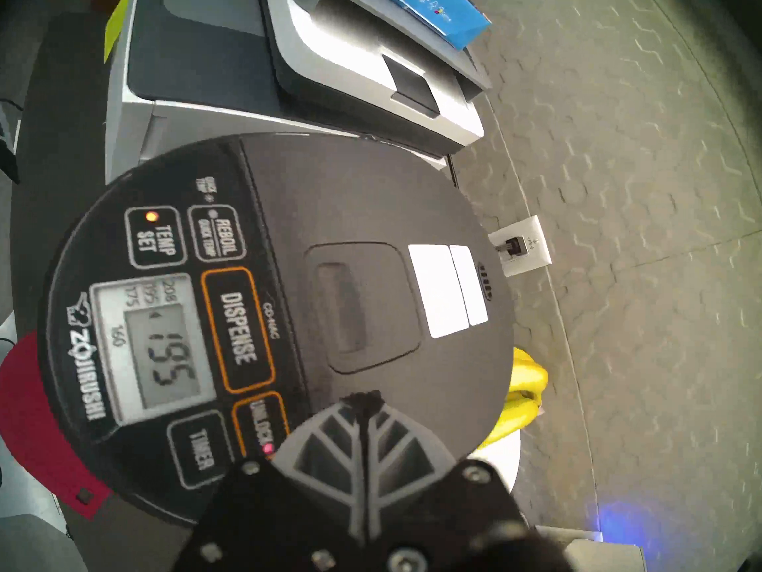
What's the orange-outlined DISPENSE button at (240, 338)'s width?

Roughly 1.8 centimeters

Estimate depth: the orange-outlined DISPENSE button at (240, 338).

Roughly 11.2 centimeters

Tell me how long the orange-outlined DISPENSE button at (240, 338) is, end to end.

Roughly 4.5 centimeters

